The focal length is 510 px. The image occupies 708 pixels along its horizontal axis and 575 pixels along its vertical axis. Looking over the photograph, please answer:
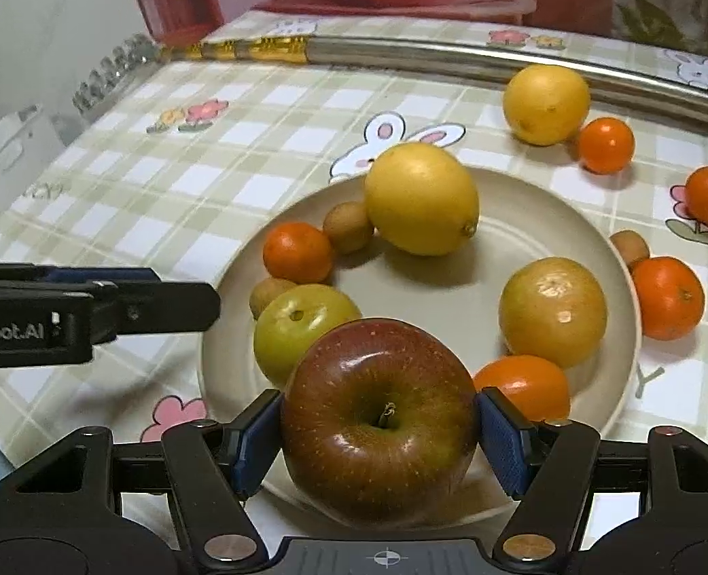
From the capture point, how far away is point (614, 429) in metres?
0.19

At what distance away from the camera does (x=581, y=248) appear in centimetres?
22.9

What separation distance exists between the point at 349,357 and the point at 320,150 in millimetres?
259

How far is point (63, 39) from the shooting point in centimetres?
111.1

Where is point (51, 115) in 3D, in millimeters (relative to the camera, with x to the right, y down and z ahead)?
(-784, -436, 1084)

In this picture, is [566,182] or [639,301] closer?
[639,301]

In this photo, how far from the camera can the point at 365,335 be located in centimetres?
13.1

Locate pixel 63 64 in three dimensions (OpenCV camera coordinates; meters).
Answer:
(-0.827, -0.620, 1.160)

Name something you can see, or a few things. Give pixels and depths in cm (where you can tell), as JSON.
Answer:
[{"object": "red apple", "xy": [379, 417], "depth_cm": 12.7}, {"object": "green apple", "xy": [303, 329]}, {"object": "lemon", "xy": [422, 200], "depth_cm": 22.8}, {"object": "plate", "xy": [620, 276], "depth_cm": 20.4}]

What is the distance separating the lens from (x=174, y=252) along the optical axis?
0.32 m

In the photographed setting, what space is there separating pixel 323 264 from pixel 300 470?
0.469ft

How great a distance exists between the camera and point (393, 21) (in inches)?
20.33

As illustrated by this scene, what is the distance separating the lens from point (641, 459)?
3.18 inches

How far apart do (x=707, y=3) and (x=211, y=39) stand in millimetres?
668

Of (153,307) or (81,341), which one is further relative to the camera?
(153,307)

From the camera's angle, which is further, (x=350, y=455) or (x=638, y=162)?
(x=638, y=162)

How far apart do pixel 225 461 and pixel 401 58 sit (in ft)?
1.29

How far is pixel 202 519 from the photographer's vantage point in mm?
65
